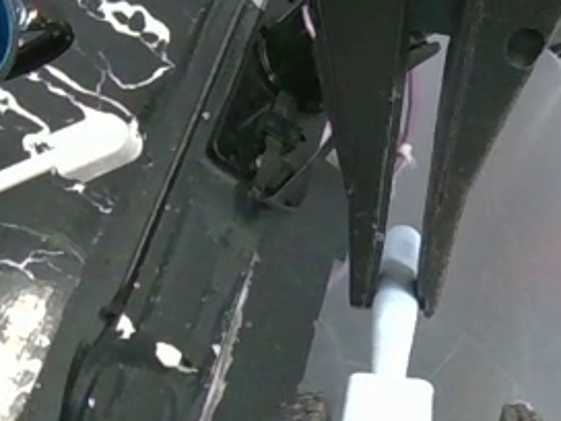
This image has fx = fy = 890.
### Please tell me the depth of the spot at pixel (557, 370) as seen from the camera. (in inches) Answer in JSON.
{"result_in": 27.3}

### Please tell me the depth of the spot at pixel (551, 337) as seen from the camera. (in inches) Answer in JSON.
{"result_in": 27.6}

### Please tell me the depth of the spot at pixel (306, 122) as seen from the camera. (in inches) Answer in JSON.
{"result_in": 24.3}

